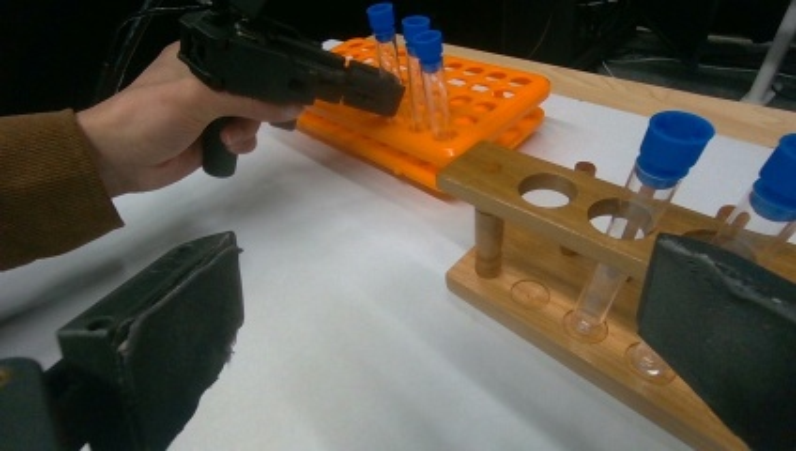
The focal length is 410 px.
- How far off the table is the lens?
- Around 19.5 centimetres.
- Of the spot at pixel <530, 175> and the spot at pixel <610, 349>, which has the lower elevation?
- The spot at pixel <610, 349>.
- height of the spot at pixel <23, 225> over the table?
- Around 7.8 centimetres.
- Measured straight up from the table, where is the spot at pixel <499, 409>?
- Around 0.0 centimetres.
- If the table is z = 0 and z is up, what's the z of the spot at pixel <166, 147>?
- Around 8.5 centimetres.
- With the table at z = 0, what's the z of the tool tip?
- Around 11.4 centimetres.
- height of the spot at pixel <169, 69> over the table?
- Around 12.2 centimetres.
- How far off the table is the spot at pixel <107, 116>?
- Around 11.0 centimetres.
